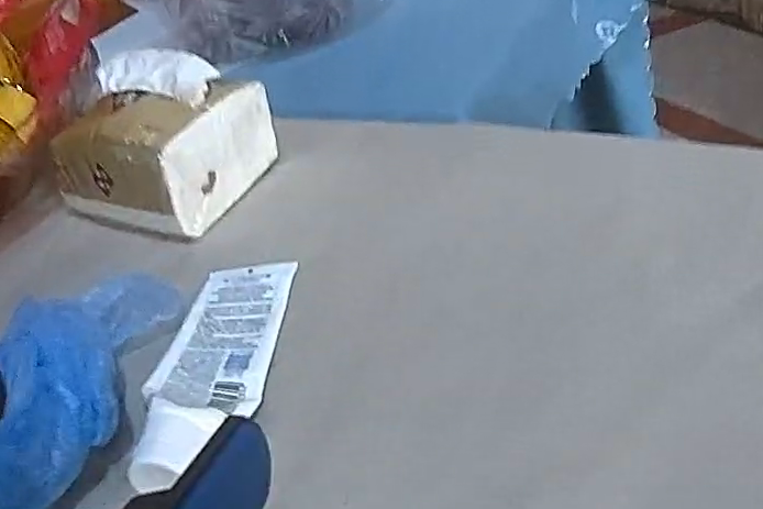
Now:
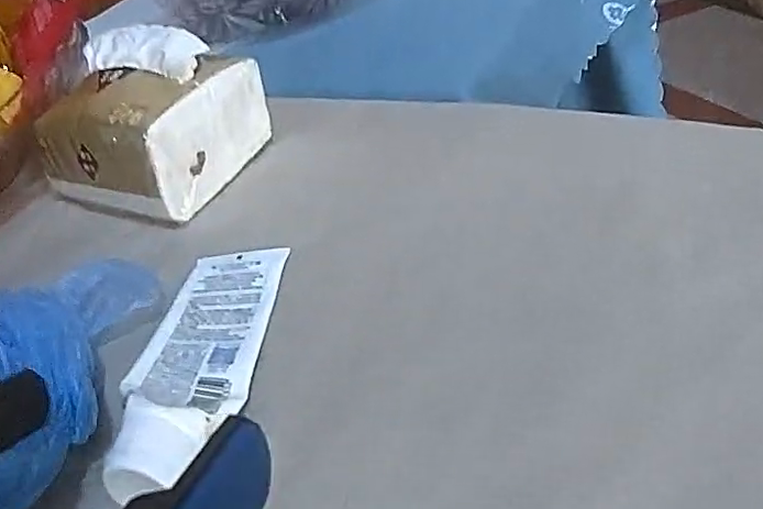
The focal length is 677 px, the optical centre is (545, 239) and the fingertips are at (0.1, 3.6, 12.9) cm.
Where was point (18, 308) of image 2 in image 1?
[43, 318]
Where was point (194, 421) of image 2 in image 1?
[212, 421]
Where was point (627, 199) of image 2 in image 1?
[616, 215]
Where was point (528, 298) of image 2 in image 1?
[520, 309]
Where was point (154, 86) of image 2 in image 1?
[167, 109]
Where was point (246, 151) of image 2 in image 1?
[254, 170]
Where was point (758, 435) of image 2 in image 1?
[743, 441]
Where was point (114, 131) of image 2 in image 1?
[129, 151]
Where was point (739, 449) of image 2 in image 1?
[723, 451]
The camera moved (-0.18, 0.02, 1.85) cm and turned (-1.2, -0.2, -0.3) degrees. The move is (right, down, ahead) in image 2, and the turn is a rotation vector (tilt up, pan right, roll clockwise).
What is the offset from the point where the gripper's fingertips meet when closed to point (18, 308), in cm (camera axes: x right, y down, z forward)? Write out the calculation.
Match in image 1: (43, 318)
Lens distortion: too large to triangulate
Estimated depth ≈ 18.1 cm
Right of the camera ≈ -18.3 cm
Down from the camera ≈ 2.4 cm
Offset = (right, down, depth) − fingertips = (-18.3, 2.4, 18.1) − (0.1, 3.6, 12.9) = (-18.4, -1.2, 5.2) cm
Between the fingers? no
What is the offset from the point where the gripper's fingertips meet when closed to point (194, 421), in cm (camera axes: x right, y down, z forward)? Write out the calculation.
Match in image 1: (212, 421)
Lens distortion: too large to triangulate
Estimated depth ≈ 18.1 cm
Right of the camera ≈ -10.7 cm
Down from the camera ≈ 5.5 cm
Offset = (right, down, depth) − fingertips = (-10.7, 5.5, 18.1) − (0.1, 3.6, 12.9) = (-10.8, 1.9, 5.2) cm
Between the fingers? no
